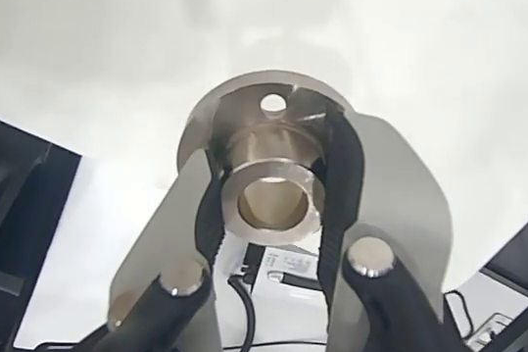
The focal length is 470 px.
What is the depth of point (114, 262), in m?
0.58
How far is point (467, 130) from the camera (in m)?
0.25
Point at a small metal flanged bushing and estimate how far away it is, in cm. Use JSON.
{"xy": [262, 125], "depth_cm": 12.1}
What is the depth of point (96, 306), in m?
0.61
